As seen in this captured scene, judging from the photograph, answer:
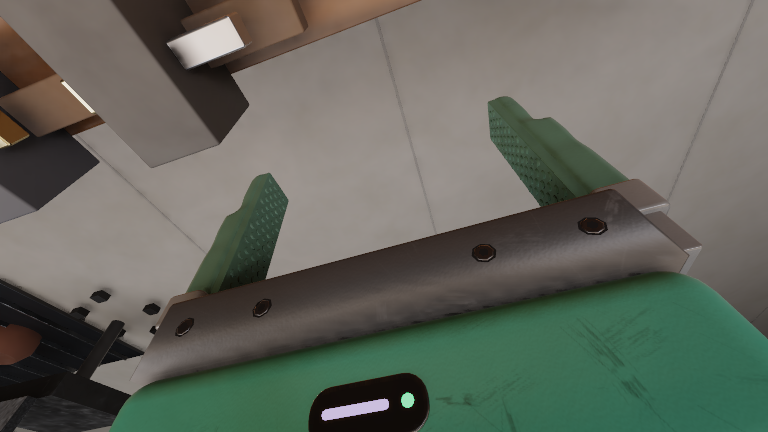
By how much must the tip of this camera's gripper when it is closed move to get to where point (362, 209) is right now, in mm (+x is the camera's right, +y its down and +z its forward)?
(-103, -1, 1297)

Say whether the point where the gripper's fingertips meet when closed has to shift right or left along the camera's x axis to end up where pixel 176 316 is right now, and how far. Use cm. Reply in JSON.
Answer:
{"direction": "left", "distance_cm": 4.9}

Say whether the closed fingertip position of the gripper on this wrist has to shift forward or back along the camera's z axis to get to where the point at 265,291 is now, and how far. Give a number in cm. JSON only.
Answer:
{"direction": "back", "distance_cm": 7.9}

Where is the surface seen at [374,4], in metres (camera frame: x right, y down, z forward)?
(-0.008, -0.176, 0.245)

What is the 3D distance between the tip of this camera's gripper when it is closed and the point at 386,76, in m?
1.018

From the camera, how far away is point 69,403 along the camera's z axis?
4.333 feet

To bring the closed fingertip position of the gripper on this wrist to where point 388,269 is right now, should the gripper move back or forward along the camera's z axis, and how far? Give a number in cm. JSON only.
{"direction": "back", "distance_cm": 8.6}

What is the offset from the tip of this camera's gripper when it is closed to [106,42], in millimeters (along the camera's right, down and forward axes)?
(-167, -75, 30)

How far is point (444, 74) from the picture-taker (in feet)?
3.483

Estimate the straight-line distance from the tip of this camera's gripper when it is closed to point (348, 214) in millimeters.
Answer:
1324

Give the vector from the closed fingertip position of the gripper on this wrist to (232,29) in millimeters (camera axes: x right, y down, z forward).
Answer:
(-98, -94, 47)

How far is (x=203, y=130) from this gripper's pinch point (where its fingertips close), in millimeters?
153

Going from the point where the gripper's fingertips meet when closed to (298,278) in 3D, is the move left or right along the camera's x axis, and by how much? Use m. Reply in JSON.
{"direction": "left", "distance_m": 0.018}

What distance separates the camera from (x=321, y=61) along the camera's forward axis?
1008 millimetres

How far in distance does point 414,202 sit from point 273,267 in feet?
2.936

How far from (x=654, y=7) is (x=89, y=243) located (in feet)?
8.392

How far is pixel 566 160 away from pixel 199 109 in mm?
236

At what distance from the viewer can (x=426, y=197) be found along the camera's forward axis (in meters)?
1.419

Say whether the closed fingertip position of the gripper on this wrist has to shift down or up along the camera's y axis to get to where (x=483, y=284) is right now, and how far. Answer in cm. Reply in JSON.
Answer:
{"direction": "down", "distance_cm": 4.3}

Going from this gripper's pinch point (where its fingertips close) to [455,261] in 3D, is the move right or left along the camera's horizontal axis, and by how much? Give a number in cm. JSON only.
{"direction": "right", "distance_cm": 1.7}
